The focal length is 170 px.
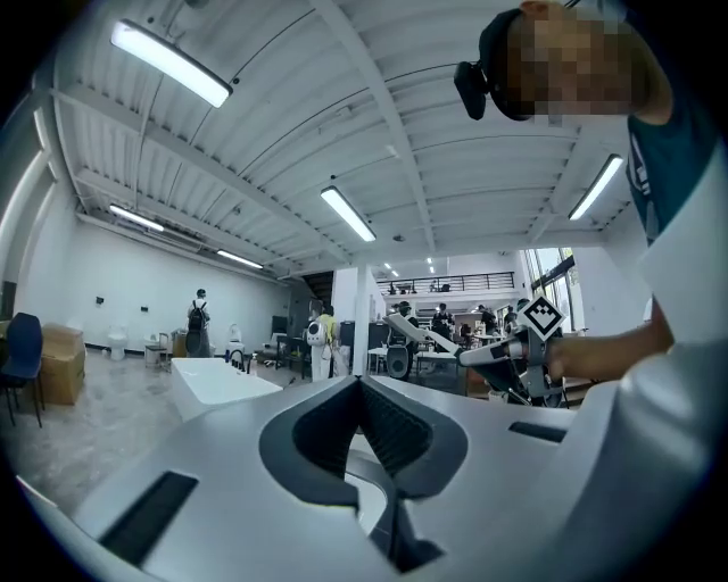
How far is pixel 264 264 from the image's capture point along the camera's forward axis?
160.06 inches

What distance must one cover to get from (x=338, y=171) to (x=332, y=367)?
3305 mm

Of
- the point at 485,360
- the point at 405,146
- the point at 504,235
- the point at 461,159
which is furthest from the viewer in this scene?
the point at 504,235

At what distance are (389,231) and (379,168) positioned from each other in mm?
1418

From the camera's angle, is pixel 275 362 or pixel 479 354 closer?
pixel 479 354

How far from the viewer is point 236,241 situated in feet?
10.582

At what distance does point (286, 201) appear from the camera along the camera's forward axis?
2.285 m

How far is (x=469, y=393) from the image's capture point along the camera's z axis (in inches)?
91.98

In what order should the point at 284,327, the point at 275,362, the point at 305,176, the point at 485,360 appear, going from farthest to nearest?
the point at 284,327
the point at 275,362
the point at 305,176
the point at 485,360

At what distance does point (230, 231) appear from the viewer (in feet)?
9.796

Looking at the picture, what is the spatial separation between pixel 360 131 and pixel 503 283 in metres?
7.197

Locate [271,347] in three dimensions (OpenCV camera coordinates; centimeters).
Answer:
(-262.2, 166.1, 448.5)

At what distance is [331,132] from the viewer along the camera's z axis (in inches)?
50.17

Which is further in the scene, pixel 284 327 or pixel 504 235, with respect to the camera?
pixel 284 327

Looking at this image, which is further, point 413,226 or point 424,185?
point 413,226

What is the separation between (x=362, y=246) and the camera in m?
3.726

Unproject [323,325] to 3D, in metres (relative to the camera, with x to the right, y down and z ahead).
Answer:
(-0.709, 0.660, 3.077)

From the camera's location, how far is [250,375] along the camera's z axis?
163.1 centimetres

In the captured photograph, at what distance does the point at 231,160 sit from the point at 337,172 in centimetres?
130.5

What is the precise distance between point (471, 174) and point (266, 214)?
3.072 m

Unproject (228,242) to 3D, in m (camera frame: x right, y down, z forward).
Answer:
(-2.879, -1.019, 3.069)

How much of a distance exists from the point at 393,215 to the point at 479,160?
1.446m

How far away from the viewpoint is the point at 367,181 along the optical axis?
75.40 inches
